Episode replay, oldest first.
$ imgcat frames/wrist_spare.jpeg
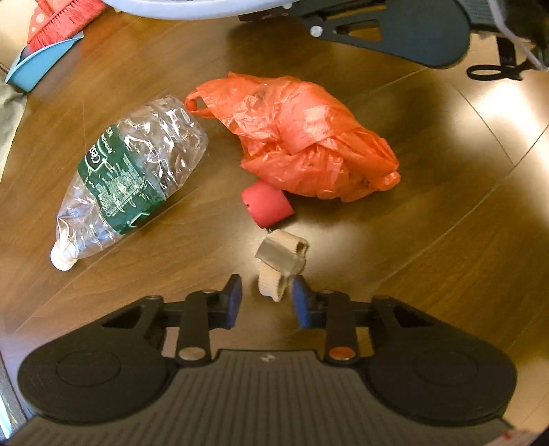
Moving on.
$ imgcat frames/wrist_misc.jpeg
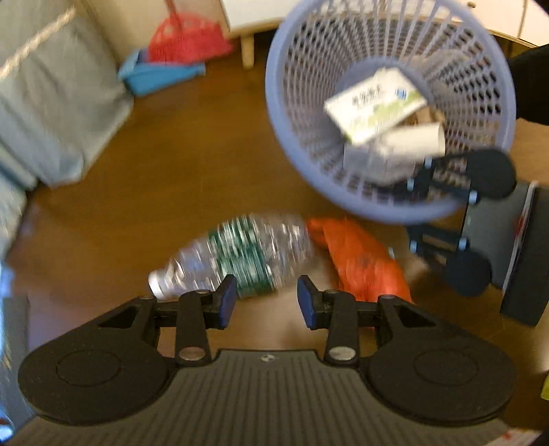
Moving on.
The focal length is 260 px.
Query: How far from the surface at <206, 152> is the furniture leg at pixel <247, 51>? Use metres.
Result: About 0.322 m.
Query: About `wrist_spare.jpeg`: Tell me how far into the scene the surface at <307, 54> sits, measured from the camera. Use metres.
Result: About 0.234 m.
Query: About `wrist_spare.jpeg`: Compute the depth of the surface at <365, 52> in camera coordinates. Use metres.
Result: About 0.224 m.
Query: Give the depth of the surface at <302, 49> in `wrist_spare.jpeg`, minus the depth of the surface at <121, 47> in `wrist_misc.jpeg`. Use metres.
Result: -0.343 m.
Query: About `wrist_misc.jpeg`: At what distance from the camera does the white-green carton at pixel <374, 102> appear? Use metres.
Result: About 0.277 m.
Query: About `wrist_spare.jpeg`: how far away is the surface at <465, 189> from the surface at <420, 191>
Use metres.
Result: About 0.050 m.
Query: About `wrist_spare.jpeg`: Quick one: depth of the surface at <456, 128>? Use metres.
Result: About 0.194 m.
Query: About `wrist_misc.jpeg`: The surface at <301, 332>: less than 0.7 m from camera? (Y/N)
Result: Y.
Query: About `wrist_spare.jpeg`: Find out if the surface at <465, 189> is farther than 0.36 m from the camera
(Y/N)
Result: N.
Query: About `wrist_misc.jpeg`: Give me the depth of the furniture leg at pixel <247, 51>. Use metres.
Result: About 0.543 m.
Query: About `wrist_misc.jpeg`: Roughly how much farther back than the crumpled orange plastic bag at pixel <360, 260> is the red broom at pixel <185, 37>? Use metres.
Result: About 0.270 m.
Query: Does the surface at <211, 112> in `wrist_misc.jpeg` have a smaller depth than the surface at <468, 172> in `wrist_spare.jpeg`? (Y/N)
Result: N.
